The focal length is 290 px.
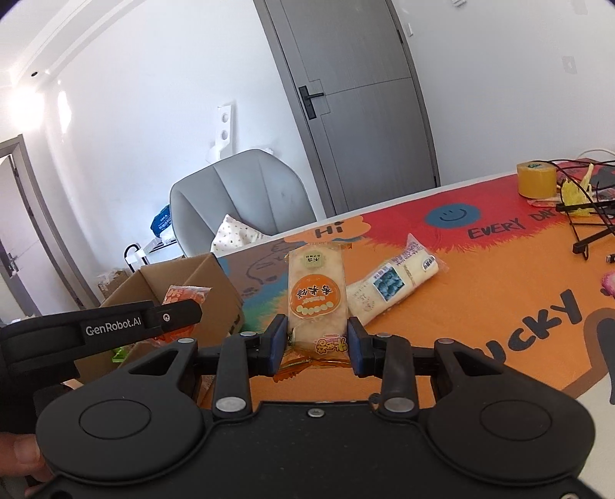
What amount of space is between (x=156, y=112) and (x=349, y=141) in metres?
1.380

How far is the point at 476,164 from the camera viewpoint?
50.01 inches

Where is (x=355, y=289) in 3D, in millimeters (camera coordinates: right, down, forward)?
(38, 36, 279)

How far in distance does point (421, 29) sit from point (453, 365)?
1.770 metres

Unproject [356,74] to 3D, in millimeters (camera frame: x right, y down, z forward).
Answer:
(257, -1135, 1558)

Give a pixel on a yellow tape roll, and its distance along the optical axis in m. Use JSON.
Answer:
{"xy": [536, 179], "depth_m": 0.359}

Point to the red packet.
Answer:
(184, 297)

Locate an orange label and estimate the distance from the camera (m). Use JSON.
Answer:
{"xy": [315, 295], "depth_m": 0.144}

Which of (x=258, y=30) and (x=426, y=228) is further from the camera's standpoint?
(x=258, y=30)

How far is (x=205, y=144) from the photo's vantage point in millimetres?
1754

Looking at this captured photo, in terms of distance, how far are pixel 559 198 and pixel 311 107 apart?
63.84 inches

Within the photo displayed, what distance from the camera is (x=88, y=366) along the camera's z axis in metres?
0.240

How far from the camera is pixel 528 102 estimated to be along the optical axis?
2.204 ft

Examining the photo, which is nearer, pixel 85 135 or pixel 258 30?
pixel 258 30

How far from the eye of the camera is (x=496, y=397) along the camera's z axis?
52mm

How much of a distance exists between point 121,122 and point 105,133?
0.194 m

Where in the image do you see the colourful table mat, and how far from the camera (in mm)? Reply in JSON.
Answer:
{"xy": [480, 291], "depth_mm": 264}

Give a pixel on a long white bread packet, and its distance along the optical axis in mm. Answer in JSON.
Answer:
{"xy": [388, 284], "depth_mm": 280}

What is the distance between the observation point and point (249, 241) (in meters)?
0.912

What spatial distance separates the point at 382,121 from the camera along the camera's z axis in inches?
67.14

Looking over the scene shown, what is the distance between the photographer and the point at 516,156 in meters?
0.887

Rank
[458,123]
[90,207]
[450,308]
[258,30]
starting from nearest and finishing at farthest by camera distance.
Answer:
[450,308]
[458,123]
[258,30]
[90,207]
